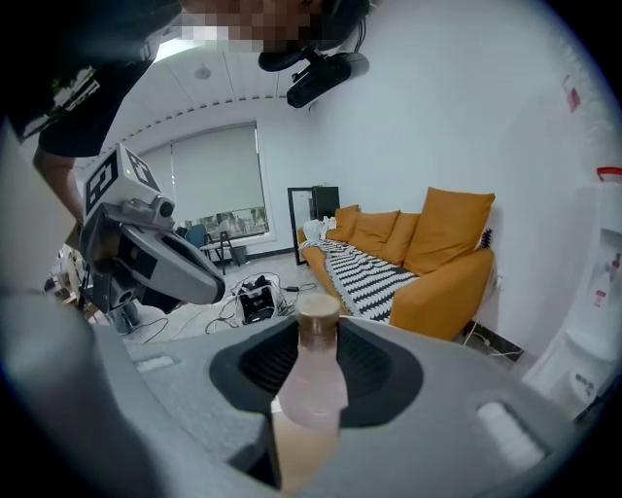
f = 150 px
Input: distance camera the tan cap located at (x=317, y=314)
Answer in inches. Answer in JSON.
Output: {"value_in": 3.7}
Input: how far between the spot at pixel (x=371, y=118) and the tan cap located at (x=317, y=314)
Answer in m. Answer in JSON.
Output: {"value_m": 1.775}
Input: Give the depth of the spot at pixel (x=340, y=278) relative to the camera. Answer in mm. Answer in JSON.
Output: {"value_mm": 851}
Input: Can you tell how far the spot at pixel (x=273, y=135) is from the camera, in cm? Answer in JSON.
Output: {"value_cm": 248.7}
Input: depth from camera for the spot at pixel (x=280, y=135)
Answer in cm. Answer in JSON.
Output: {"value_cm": 251.7}
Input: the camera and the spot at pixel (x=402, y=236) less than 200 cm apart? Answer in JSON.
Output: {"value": true}
